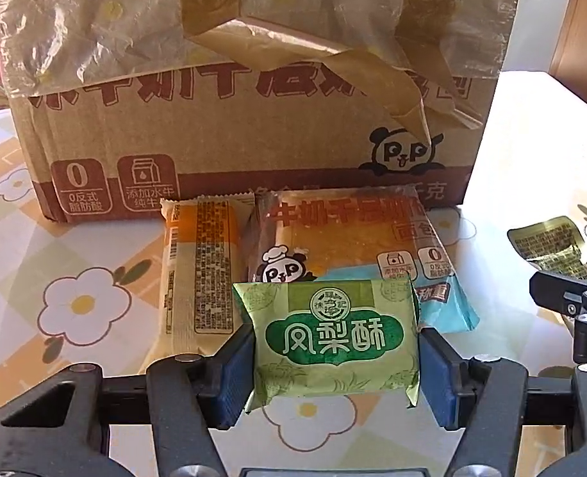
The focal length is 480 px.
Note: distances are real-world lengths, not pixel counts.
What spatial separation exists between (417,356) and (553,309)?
4.29 inches

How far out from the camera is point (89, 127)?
24.6 centimetres

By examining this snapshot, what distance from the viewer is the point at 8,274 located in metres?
0.260

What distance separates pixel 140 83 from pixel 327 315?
0.538 feet

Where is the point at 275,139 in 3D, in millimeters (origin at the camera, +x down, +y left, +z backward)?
(-56, 11, -265)

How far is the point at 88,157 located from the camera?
25.9 cm

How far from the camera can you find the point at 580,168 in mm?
370

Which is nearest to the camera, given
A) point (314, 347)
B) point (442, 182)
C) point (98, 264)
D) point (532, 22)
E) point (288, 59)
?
point (314, 347)

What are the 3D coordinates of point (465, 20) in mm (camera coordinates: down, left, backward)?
(-117, -90, -224)

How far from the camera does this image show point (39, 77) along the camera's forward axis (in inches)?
8.65

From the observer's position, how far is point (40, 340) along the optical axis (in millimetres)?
229

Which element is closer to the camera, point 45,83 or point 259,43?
point 259,43

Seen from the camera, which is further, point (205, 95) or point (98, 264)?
point (98, 264)

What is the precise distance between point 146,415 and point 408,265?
0.154 meters

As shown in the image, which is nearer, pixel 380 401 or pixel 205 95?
pixel 380 401

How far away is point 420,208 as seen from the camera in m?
0.252

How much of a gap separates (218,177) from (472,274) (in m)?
0.163

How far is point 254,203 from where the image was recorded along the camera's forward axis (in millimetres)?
284

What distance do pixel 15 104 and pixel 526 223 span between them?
339 millimetres

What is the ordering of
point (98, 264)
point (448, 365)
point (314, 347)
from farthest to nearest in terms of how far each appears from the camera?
point (98, 264), point (314, 347), point (448, 365)

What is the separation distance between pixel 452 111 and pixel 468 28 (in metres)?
0.053

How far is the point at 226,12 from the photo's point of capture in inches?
8.27

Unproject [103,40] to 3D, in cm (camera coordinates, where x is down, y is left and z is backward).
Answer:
(-9.8, 9.7, -21.2)
